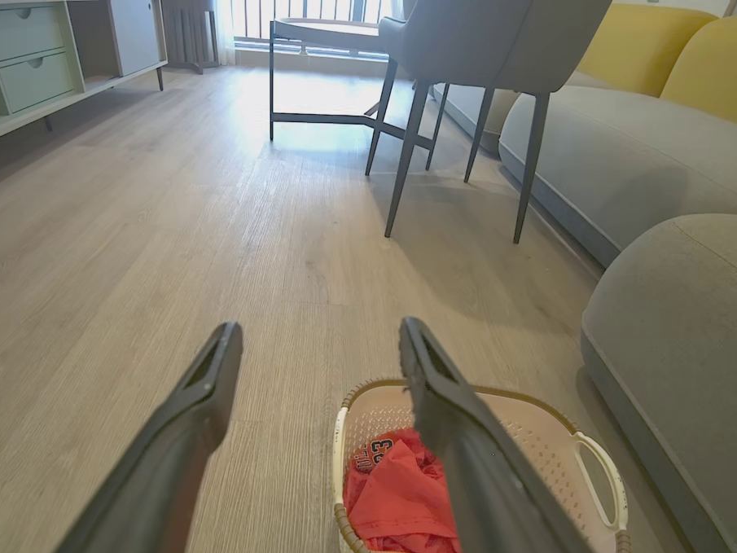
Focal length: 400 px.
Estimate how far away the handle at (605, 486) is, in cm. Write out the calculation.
Physical size ≈ 10.2 cm
Edges: (586, 436), (622, 529)
Size in pixels = √((622 - 586)² + (529 - 436)²) = 100 px
Depth = focal length × physical size / size in pixels = 400 × 10.2 / 100 = 40.8 cm
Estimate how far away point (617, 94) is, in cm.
134.6
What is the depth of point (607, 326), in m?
0.643
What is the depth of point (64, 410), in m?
0.644
